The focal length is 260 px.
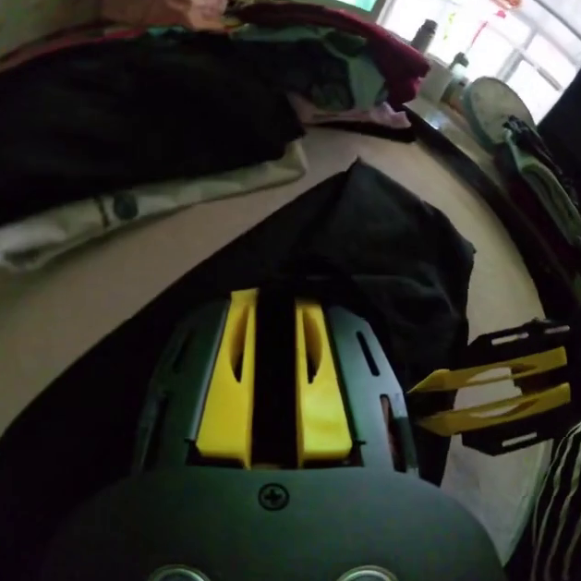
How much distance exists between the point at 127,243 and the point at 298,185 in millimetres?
287

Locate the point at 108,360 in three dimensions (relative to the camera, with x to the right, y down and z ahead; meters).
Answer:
(-0.184, 0.070, 0.219)

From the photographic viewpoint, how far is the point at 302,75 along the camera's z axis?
44.8 centimetres

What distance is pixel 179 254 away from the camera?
0.30 metres

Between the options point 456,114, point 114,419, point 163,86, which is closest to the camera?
point 114,419

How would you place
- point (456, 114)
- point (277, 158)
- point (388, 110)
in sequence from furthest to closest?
point (456, 114)
point (388, 110)
point (277, 158)

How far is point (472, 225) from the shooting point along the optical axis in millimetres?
572

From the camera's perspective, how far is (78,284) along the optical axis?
24.1 cm

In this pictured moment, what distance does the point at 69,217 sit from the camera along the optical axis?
0.21 m

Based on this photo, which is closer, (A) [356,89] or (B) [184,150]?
(B) [184,150]

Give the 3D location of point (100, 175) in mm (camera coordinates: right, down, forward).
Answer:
(-205, -128, 221)

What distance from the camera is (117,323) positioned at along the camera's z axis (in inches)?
9.50

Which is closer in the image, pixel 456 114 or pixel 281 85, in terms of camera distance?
pixel 281 85

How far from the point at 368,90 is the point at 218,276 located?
19.99 inches

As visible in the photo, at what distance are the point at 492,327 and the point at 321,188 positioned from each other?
0.42 metres

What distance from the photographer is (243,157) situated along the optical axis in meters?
0.35

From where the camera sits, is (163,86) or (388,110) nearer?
(163,86)

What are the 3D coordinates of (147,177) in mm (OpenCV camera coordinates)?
(-171, -137, 269)

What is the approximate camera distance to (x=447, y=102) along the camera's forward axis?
1.10m

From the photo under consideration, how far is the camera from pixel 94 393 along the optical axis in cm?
19.9

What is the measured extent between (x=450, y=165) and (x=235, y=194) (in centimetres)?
73.8

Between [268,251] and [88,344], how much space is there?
0.24 meters
